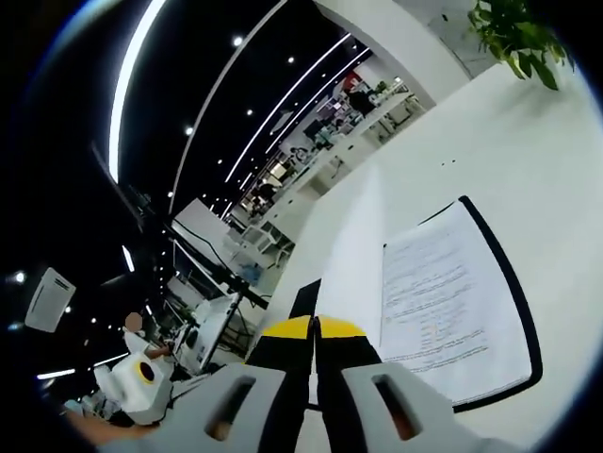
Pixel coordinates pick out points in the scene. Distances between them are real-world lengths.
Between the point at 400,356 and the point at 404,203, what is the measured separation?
1.144 ft

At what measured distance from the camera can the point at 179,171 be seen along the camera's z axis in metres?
2.999

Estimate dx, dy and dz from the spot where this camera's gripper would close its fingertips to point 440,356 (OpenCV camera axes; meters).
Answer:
(0.135, 0.071, 0.021)

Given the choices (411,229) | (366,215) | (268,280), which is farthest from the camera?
(268,280)

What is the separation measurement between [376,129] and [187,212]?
489.6cm

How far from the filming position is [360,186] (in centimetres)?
78.1

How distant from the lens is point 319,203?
113.7 centimetres

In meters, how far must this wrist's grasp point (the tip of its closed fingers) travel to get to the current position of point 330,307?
0.285

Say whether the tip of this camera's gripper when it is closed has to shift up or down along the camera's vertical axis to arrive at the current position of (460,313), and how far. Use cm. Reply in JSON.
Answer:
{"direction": "down", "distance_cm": 3.1}

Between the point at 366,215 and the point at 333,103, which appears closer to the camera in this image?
the point at 366,215

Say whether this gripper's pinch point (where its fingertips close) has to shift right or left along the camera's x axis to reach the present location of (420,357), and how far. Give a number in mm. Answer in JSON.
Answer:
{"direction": "right", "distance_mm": 121}

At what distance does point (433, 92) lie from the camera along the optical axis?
1.651 metres

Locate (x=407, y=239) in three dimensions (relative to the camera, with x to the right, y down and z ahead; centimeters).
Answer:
(17.9, 1.4, 33.4)

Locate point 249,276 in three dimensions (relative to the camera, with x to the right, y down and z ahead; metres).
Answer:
(-1.259, 0.927, 3.934)

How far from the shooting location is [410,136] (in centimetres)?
69.9

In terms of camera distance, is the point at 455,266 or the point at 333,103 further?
the point at 333,103

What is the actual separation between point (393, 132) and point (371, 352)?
4843 millimetres

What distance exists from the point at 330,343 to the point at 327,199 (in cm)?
100.0

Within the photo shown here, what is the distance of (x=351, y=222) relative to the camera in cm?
60.5

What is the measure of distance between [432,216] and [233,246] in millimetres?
4048

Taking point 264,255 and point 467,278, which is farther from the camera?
point 264,255

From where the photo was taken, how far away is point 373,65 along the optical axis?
473.7cm

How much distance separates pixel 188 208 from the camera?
426.8 cm

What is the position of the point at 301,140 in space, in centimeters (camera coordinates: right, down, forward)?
(-24.4, -281.8, 571.2)

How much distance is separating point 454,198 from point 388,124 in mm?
4601

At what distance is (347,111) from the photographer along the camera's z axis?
4279 millimetres

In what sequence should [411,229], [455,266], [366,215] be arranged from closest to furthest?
1. [455,266]
2. [411,229]
3. [366,215]
